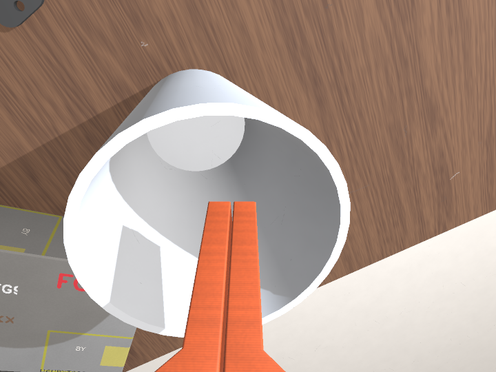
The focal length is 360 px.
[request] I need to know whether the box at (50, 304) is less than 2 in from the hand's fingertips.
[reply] no
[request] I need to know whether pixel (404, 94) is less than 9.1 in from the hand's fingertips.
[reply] yes
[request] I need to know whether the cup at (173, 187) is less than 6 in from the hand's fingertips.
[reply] yes
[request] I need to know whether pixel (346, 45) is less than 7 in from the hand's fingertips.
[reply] yes
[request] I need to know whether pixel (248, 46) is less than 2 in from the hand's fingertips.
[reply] no
